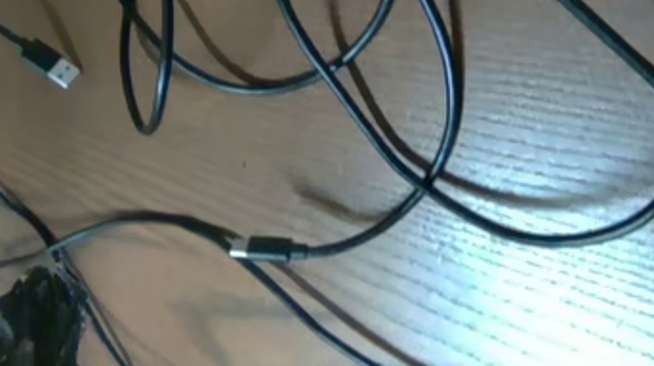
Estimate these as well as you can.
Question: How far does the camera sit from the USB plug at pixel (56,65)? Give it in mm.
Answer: 336 millimetres

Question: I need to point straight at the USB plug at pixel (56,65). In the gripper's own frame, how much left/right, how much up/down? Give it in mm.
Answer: 174 millimetres left, 51 millimetres down

